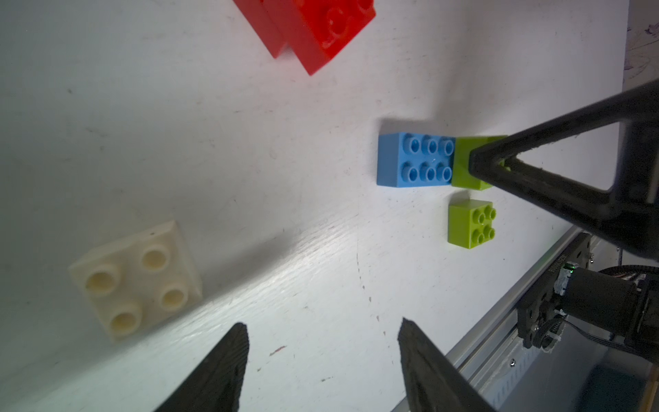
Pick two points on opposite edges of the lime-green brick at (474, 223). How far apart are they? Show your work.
Real size ≈ 3.6 cm
Opposite edges: (448, 223), (491, 224)
Size in the image = √((491 - 448)² + (224 - 223)²) = 43 px
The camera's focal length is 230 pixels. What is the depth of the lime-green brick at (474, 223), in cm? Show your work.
Depth = focal length · real size / size in the image = 230 · 3.6 / 43 = 19.3 cm
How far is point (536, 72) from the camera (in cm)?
23.1
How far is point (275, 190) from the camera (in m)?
0.124
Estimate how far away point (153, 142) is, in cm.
9.7
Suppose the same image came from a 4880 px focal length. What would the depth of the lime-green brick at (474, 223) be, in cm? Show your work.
Depth = focal length · real size / size in the image = 4880 · 3.6 / 43 = 408.6 cm
